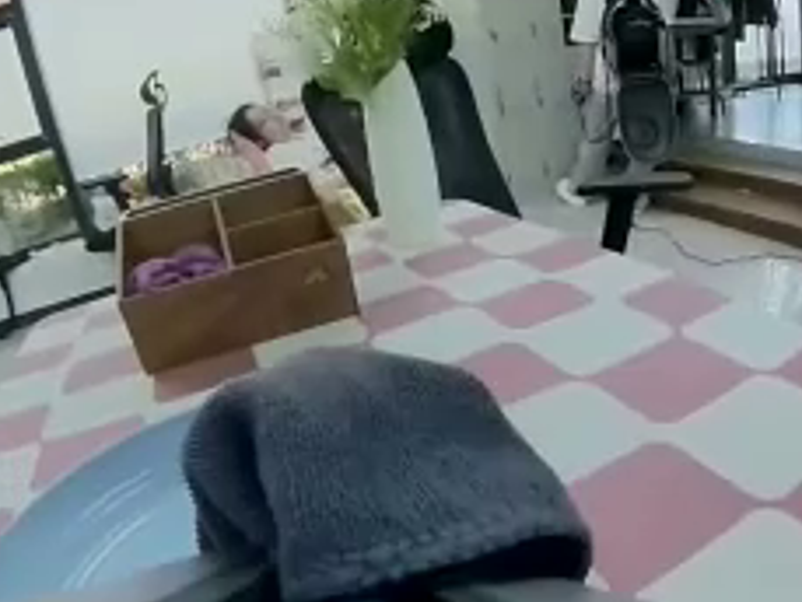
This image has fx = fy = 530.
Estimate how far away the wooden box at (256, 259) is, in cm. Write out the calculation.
True size ≈ 19.6 cm
Endpoints: (120, 299), (339, 236)
Size in pixels = √((339 − 120)² + (299 − 236)²) = 228 px
Depth = focal length × true size / size in pixels = 530 × 19.6 / 228 = 45.6 cm
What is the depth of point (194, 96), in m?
3.179
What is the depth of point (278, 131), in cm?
221.6
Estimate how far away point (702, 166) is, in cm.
268.5
